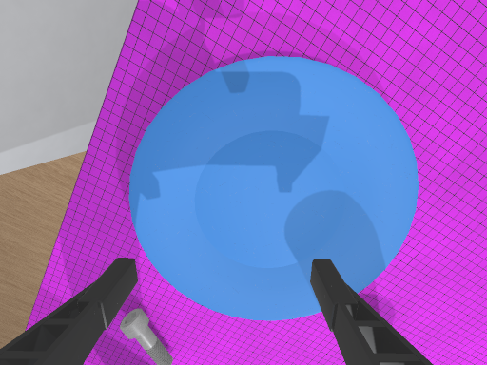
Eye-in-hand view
- how much distance between gripper fingers and the plate at (272, 185)
A rough figure will do.
- 9cm
- Distance and direction, both horizontal and vertical, from the gripper's aim to the bolt at (145, 336)? A rough figure will do.
- Left by 10cm; down by 15cm
- Is the surface at (306, 257) inside 6.2cm of the manipulator's finger tips? Answer yes or no.
- No
- Say how far the tool tip is from the surface at (172, 229). A rough figure will do.
- 10cm
- Along the approach direction, how far must the gripper still advance to reach the bolt at (145, 336)? A rough figure will do.
- 8cm
- In the photo, does the surface at (249, 239) appear to the left of the hand? Answer yes or no.
- No
